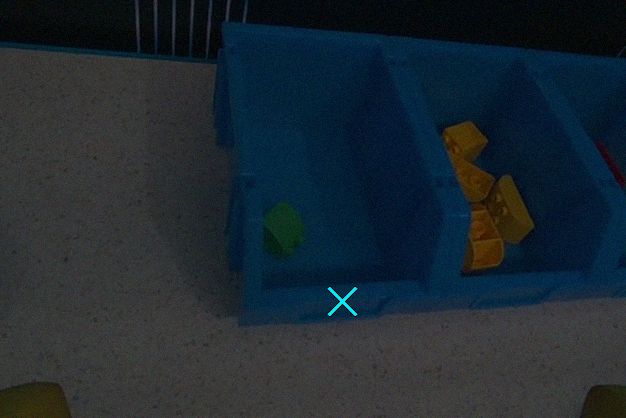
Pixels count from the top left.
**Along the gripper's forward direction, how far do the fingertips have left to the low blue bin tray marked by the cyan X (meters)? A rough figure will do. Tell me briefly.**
0.25 meters.

